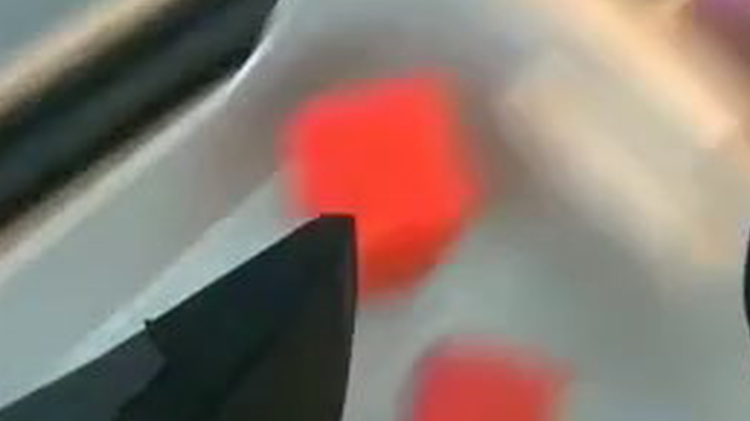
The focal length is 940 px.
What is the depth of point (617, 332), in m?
0.232
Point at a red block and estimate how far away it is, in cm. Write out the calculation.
Pixel: (379, 158)
Edges: (302, 210), (469, 159)
Size in pixels = √((469 − 302)² + (210 − 159)²) = 175 px
Physical size ≈ 3.5 cm
Distance = focal length × physical size ÷ size in pixels = 940 × 3.5 ÷ 175 = 18.8 cm
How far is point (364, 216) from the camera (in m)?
0.184
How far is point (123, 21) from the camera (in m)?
0.245
